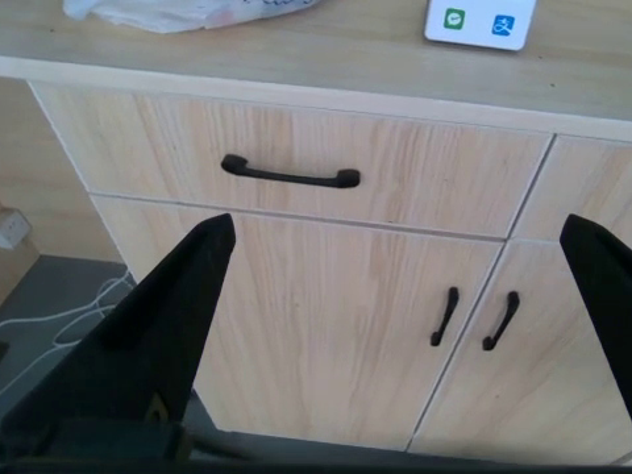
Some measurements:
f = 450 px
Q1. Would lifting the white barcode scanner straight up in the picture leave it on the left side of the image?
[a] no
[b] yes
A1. [a] no

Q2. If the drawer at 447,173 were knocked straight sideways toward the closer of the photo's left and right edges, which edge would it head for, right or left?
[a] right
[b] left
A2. [a] right

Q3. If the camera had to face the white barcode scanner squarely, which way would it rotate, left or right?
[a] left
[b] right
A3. [b] right

